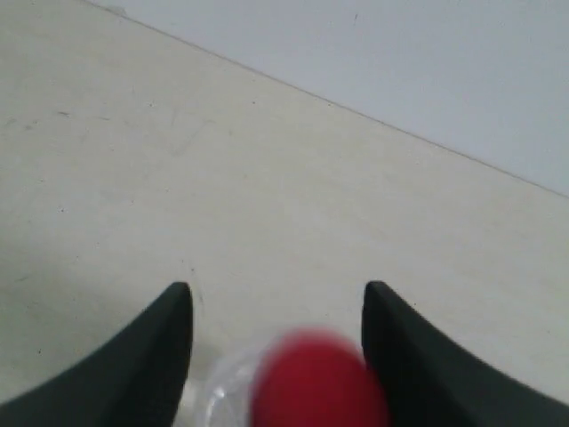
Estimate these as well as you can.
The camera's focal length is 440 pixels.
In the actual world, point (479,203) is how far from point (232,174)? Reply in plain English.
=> Close to 23.1 cm.
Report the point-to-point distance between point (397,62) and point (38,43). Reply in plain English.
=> approx 32.3 cm
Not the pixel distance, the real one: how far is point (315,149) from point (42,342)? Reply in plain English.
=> About 26.3 cm, straight-line.
